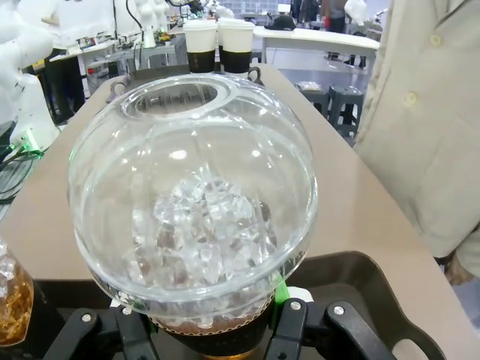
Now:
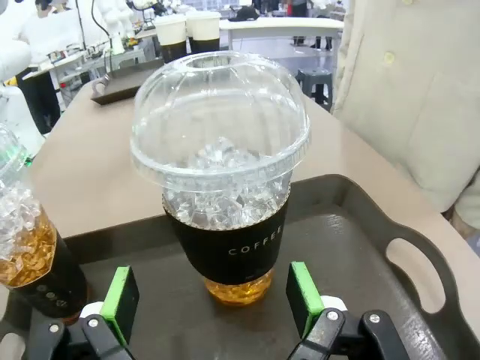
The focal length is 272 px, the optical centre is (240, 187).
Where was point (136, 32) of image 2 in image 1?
[171, 26]
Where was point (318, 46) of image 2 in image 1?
[352, 63]
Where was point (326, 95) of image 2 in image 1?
[355, 116]
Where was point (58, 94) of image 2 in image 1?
[84, 80]
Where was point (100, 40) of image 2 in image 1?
[132, 30]
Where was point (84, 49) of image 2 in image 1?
[115, 38]
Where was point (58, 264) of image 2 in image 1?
[35, 330]
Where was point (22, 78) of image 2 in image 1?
[50, 60]
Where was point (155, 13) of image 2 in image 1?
[191, 11]
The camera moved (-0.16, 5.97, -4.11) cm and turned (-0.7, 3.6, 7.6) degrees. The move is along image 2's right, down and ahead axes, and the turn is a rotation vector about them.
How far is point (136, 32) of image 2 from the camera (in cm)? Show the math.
Match in image 1: (171, 26)
Lens distortion: too large to triangulate
Estimated depth ~ 245.4 cm
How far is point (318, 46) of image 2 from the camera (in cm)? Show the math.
Match in image 1: (352, 63)
Lens distortion: too large to triangulate
Estimated depth ~ 490.6 cm
